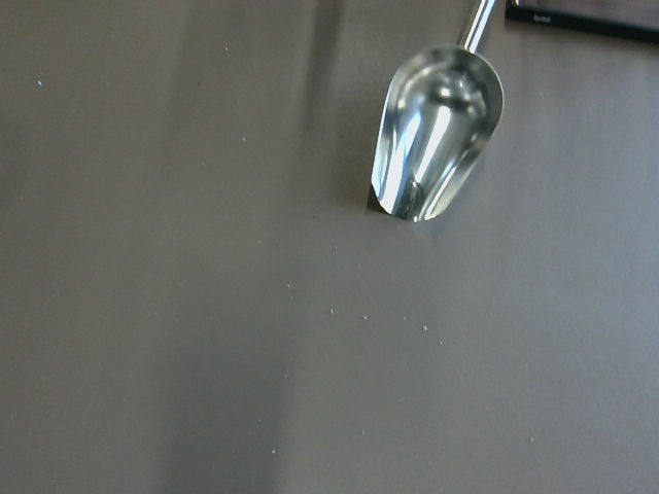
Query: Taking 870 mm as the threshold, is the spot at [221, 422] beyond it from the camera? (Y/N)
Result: N
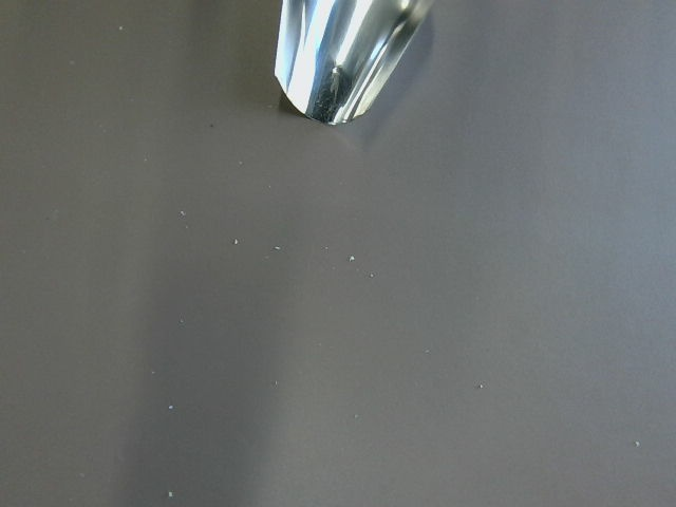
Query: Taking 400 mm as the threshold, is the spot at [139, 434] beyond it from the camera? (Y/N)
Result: N
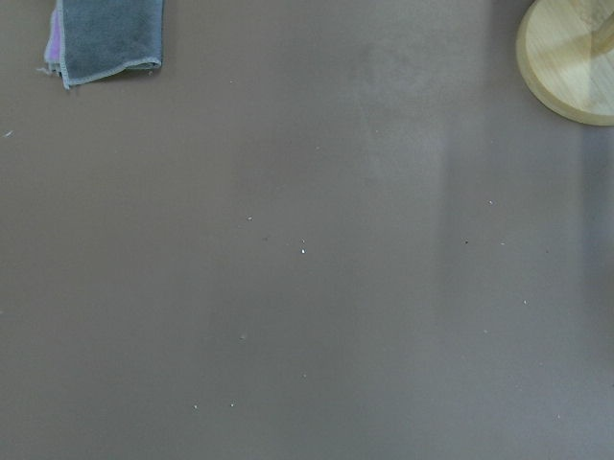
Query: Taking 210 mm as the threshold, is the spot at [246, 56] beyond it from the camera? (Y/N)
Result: Y
